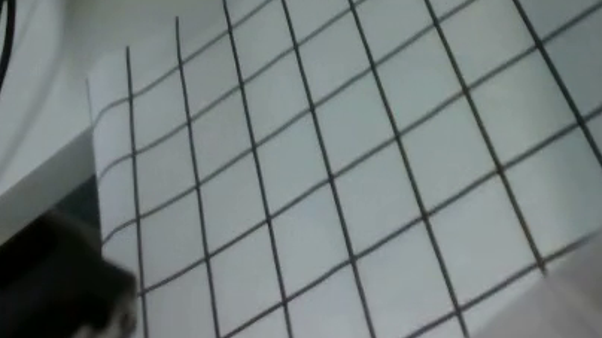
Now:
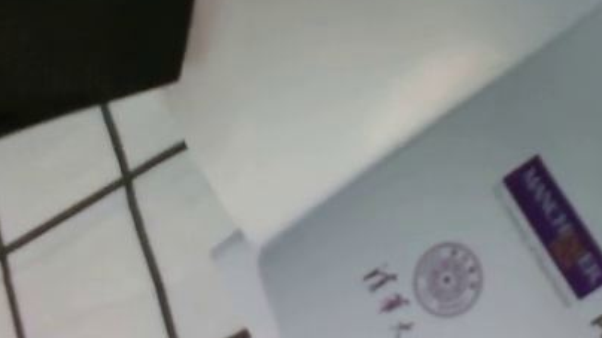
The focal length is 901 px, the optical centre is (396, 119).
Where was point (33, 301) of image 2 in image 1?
out of view
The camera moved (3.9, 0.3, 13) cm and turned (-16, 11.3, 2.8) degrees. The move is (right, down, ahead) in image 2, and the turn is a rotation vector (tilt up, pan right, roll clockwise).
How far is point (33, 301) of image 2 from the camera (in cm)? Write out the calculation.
Same point in image 1: out of view, so can't triangulate
Estimated depth ≈ 22.4 cm
